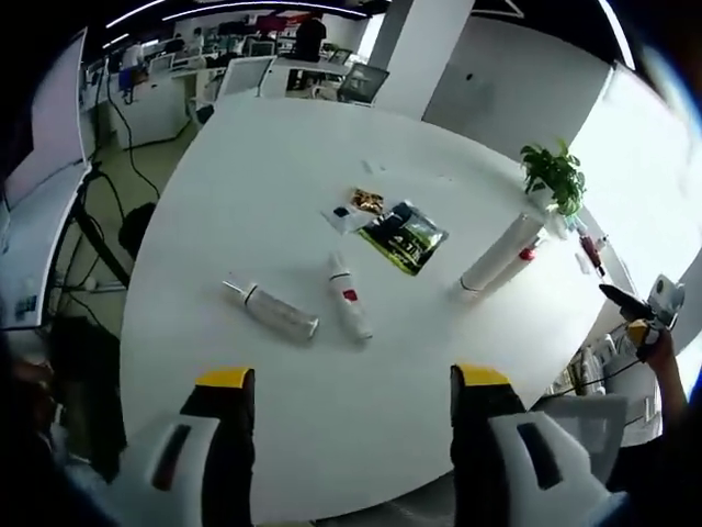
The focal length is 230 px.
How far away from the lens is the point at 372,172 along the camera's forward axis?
0.505 m

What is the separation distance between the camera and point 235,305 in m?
0.251

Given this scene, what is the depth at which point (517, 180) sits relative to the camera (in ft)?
3.104

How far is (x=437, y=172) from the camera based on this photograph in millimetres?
611

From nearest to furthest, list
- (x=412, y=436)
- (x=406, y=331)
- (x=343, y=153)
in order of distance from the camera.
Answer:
1. (x=412, y=436)
2. (x=406, y=331)
3. (x=343, y=153)

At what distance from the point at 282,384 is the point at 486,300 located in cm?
35.3

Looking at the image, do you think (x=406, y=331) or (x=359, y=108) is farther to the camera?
(x=359, y=108)

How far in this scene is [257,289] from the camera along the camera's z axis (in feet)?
0.804

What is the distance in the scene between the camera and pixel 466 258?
0.415 m

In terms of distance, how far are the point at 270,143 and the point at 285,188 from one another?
0.199 m

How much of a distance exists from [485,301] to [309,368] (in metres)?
0.313

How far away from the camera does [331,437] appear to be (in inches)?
7.59

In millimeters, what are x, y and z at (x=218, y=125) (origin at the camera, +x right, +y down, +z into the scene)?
(-403, -406, 504)

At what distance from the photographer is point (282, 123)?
1.885ft

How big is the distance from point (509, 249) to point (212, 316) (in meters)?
0.377

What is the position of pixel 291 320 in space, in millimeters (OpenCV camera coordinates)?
(-68, 60, 235)

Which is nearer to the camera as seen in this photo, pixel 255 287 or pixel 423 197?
pixel 255 287

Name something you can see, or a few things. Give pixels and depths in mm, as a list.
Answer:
- white bench (219,209): 330 mm
